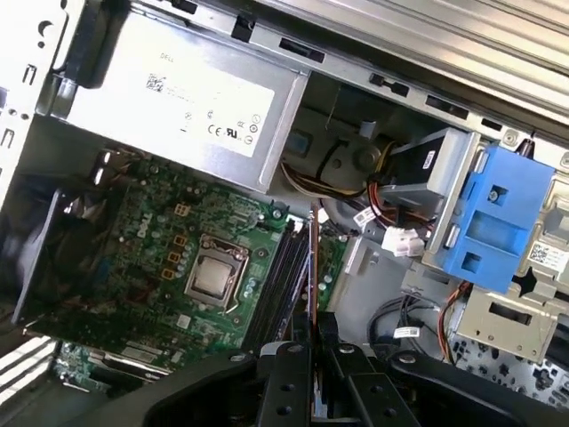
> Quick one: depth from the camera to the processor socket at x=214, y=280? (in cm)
Estimated at 35.8 centimeters.
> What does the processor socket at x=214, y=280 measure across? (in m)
Somewhere near 0.050 meters.
